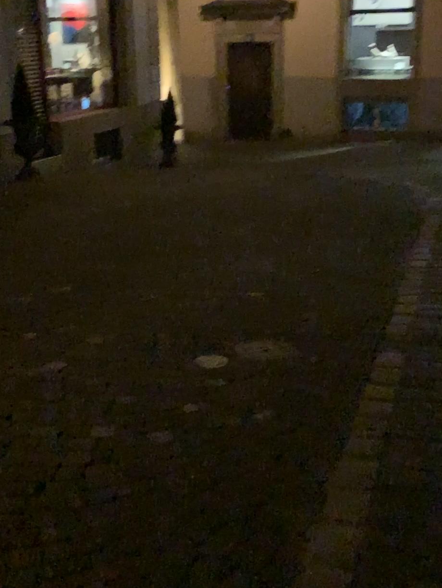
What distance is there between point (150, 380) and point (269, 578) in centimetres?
149

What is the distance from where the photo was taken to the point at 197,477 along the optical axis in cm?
273

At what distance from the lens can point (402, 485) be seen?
2.67 metres

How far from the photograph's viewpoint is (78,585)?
2158 millimetres

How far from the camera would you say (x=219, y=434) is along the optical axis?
306 cm

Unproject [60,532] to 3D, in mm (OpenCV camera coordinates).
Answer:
(-493, 730, 2398)

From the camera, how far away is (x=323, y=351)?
3.94 metres

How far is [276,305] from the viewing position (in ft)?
15.2

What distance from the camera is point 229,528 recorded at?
2.44m

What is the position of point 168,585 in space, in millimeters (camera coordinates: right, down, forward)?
(-145, 806, 2170)

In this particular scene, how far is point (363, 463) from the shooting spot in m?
2.83

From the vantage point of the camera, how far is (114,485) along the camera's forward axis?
2.67 meters

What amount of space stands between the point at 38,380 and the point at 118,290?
1.39 m

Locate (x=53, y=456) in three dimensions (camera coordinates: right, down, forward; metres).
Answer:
(-0.62, 0.60, 2.85)
